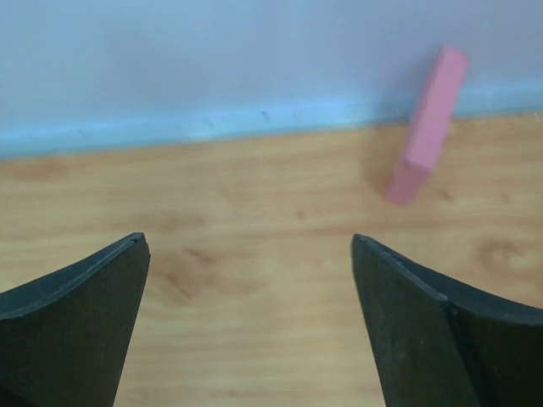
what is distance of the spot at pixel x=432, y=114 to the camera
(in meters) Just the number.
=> 0.314
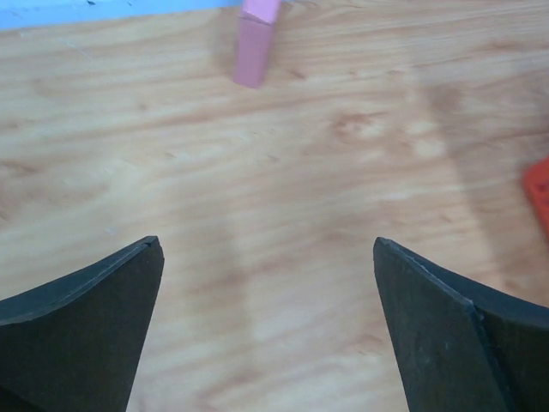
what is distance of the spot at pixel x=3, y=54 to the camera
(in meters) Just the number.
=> 0.312
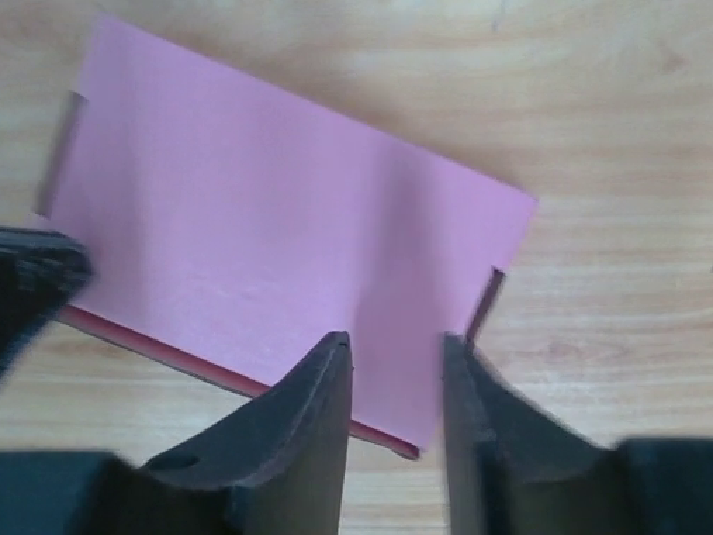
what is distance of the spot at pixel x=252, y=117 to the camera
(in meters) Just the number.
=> 0.166
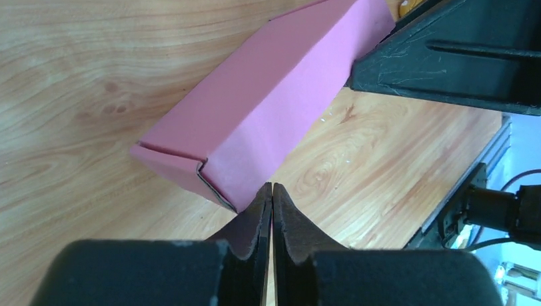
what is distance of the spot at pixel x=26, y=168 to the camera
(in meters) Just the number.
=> 0.125
